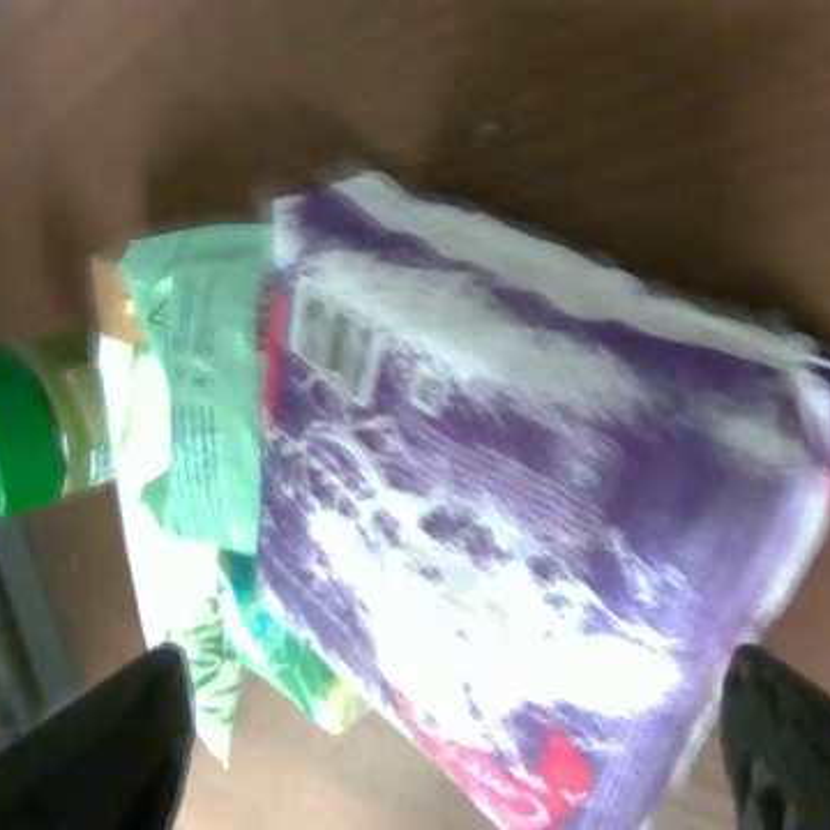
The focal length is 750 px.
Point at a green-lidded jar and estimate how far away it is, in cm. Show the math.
Location: (17, 393)
Edge pixels: (5, 344), (42, 504)
Apparent span = sqrt((42 - 5)^2 + (504 - 344)^2) = 164 px
Actual span ≈ 6.3 cm
Depth = focal length * actual span / apparent span = 750 * 6.3 / 164 = 28.8 cm
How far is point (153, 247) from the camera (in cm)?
22.7
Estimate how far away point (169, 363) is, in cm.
22.6
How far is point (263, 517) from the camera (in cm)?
20.8
